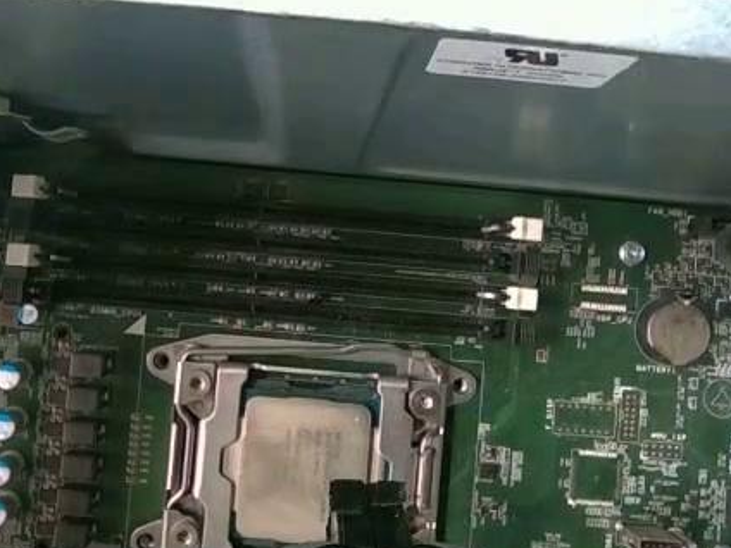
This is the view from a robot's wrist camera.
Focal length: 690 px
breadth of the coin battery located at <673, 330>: 0.8 inches
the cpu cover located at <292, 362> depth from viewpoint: 8.4 inches
